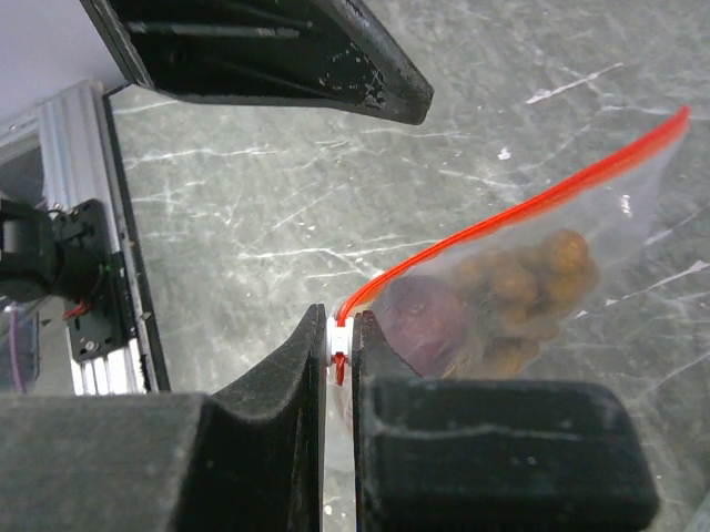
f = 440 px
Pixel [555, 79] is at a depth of 18.5in.
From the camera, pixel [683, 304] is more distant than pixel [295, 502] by 12.5in.
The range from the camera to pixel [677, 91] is 17.2in.
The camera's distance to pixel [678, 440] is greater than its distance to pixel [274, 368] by 10.9in.
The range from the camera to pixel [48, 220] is 17.8in.
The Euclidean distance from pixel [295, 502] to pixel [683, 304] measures 17.3in.
